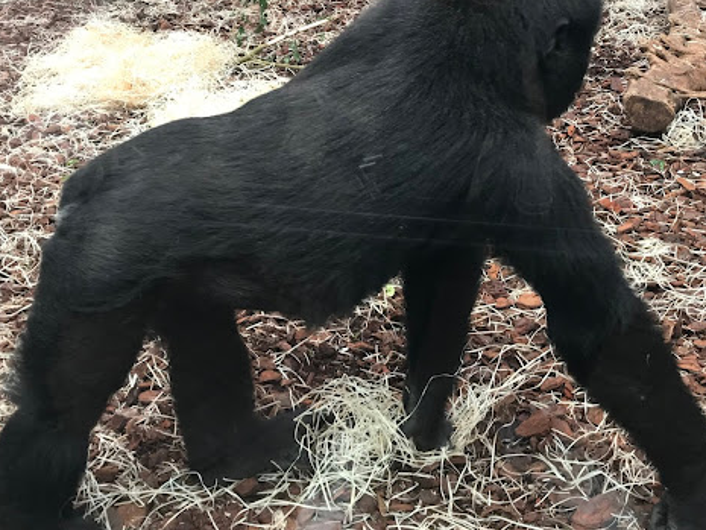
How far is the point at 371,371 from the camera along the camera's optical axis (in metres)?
3.11

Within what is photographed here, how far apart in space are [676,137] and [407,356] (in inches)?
86.2

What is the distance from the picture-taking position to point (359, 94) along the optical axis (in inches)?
80.4

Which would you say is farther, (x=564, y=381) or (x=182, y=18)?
(x=182, y=18)

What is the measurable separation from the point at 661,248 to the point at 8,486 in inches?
101

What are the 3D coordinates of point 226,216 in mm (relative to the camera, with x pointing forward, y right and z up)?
(1979, -284, 110)

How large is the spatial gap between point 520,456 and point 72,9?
4814 mm

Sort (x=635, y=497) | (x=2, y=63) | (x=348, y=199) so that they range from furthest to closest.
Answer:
(x=2, y=63)
(x=635, y=497)
(x=348, y=199)

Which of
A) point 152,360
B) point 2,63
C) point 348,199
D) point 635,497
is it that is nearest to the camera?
point 348,199

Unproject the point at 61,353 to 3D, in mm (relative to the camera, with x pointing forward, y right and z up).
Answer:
(2045, -670, -202)

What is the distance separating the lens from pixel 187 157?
2042 mm

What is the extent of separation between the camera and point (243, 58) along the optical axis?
5173 millimetres

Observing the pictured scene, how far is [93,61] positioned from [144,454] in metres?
3.05

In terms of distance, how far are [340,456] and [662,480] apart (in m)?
0.95

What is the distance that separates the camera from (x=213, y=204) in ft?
6.49

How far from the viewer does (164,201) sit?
1.98 metres

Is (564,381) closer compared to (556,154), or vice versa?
(556,154)

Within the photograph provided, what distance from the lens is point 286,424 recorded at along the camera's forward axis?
9.25ft

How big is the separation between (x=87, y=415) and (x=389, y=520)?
0.94 meters

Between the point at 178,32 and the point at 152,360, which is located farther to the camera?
the point at 178,32

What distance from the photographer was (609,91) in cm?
469

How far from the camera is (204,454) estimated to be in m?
2.62

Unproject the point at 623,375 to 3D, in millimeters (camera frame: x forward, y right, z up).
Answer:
(2171, 676, -277)
